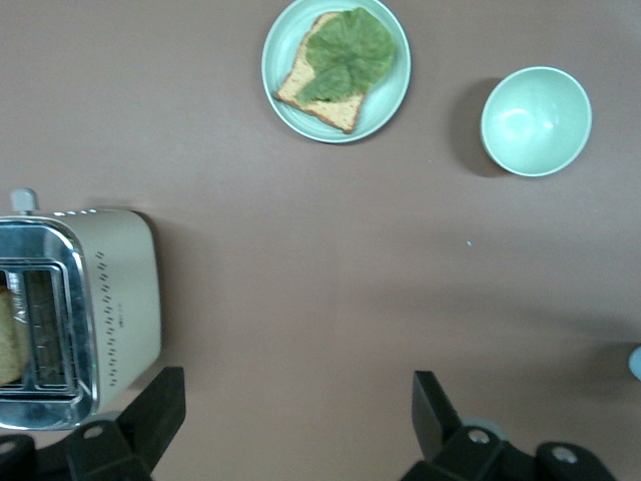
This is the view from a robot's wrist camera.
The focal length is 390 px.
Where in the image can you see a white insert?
not in this picture
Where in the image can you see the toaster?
<80, 312>
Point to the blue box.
not in this picture
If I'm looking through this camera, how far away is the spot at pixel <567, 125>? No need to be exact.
51 cm
